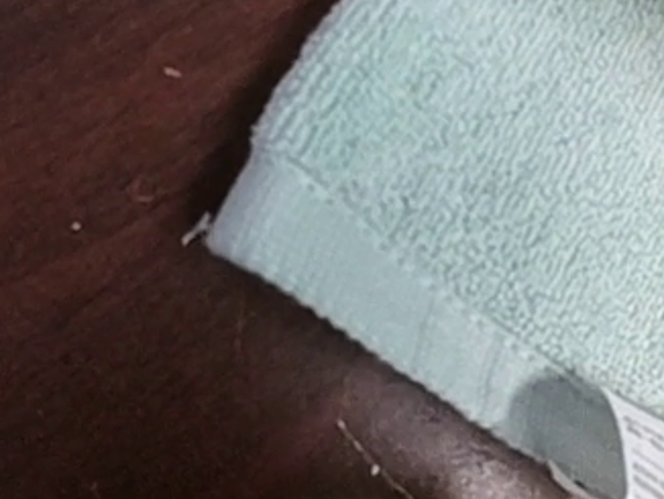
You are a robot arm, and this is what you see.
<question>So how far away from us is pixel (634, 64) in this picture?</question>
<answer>~10.8 cm</answer>
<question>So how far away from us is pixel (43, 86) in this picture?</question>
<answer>~9.4 cm</answer>
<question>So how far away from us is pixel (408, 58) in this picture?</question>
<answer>~10.0 cm</answer>
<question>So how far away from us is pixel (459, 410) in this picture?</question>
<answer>~10.5 cm</answer>
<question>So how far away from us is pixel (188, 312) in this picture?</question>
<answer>~9.7 cm</answer>
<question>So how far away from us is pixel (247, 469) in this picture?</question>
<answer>~9.8 cm</answer>
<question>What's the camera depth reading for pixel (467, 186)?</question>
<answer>~10.1 cm</answer>
